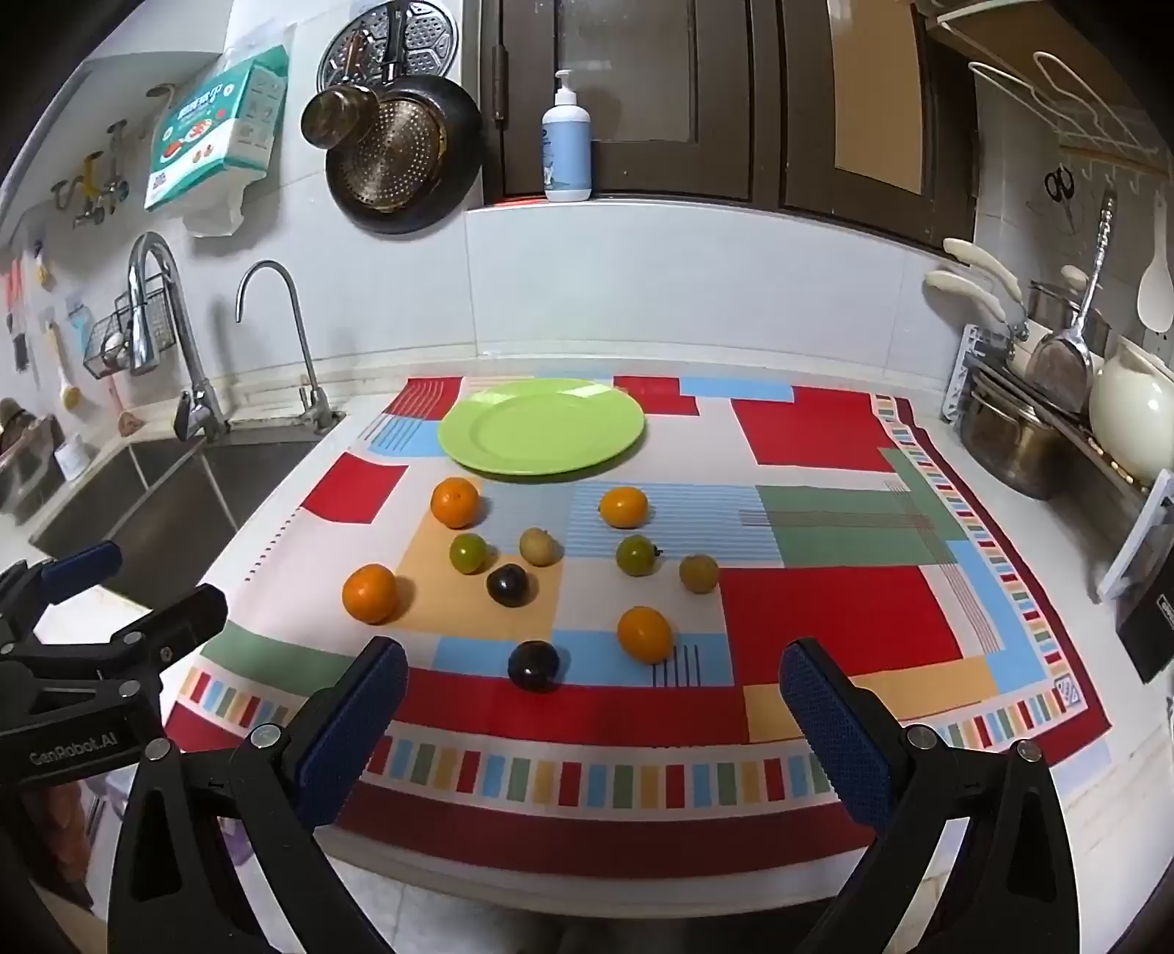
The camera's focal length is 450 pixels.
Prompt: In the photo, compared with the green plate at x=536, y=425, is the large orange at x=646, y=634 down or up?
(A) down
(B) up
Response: A

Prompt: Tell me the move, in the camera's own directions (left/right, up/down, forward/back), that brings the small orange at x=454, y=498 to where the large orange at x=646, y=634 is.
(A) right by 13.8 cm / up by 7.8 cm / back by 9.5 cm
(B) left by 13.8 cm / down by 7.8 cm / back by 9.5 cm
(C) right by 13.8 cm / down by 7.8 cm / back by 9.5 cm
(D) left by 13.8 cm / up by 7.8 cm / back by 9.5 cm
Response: C

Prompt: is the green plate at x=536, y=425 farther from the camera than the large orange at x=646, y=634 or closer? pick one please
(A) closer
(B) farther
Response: B

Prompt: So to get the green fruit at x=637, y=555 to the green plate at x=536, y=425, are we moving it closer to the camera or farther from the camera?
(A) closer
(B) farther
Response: B

